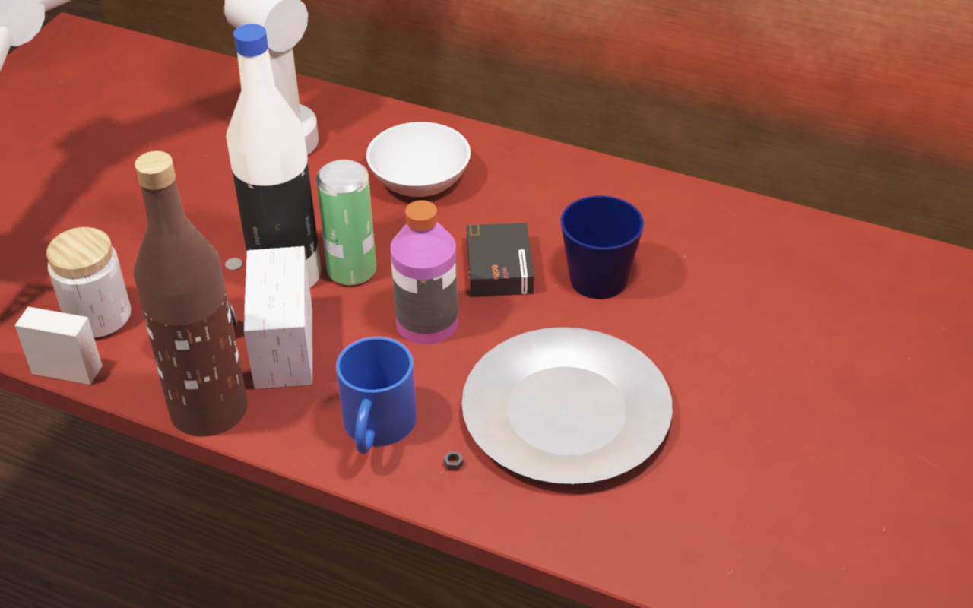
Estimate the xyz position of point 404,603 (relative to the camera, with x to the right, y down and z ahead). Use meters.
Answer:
(-0.129, 0.473, 2.144)

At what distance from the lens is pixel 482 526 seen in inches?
48.06

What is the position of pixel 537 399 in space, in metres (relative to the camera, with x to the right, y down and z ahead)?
(0.049, 0.093, 1.326)

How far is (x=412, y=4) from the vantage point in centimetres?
171.0

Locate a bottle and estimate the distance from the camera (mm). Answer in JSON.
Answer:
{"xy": [270, 159], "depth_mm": 1317}

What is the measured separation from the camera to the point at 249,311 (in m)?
1.307

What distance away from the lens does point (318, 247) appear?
1498mm

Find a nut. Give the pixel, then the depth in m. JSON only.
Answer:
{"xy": [453, 457], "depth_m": 1.274}

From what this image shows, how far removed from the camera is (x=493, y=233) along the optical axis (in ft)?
4.827

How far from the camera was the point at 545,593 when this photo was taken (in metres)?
2.155

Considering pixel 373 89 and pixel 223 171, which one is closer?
pixel 223 171

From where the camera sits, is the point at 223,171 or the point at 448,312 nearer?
the point at 448,312

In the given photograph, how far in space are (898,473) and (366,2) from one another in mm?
901

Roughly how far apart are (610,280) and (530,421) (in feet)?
0.633

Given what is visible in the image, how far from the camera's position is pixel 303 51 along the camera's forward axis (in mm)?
1841

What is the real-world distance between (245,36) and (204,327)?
0.900 feet

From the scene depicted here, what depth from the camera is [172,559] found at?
2210mm

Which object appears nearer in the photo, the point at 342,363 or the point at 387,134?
the point at 342,363

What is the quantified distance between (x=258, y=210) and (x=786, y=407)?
0.557 meters
